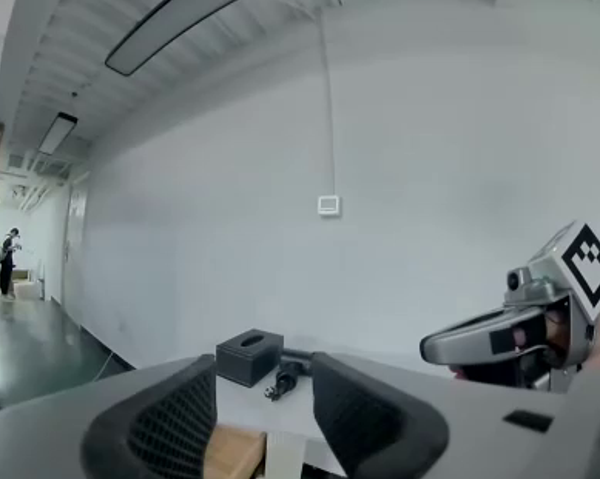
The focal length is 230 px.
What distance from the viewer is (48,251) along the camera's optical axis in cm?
296.0

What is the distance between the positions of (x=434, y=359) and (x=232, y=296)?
1.089 m

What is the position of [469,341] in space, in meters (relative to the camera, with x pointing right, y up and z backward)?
(0.141, -0.081, -0.165)

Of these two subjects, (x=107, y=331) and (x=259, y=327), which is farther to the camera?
(x=107, y=331)

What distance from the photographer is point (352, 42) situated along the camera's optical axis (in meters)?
1.015

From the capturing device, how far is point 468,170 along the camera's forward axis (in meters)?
0.802

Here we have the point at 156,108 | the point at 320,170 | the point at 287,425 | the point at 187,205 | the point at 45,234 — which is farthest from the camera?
the point at 45,234

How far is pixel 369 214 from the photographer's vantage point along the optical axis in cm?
93.4

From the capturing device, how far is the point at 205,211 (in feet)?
4.169

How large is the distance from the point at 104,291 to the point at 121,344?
573mm

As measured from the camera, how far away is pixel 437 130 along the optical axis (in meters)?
0.854

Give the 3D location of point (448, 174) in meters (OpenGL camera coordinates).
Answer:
(0.575, 0.246, -0.831)

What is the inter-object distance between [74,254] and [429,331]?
3.708 meters

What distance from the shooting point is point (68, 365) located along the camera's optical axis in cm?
125.9

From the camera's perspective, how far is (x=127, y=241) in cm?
161.4

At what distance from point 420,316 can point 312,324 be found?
17.05 inches

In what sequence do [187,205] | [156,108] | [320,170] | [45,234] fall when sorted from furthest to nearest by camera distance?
[45,234] → [156,108] → [187,205] → [320,170]

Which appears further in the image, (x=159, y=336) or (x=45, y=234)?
(x=45, y=234)

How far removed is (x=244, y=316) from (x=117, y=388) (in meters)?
1.119

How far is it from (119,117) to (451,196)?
119.23 inches

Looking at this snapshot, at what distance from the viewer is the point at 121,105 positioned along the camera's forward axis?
175.2 cm

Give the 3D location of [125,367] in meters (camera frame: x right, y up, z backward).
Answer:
(-1.468, -1.130, -1.506)
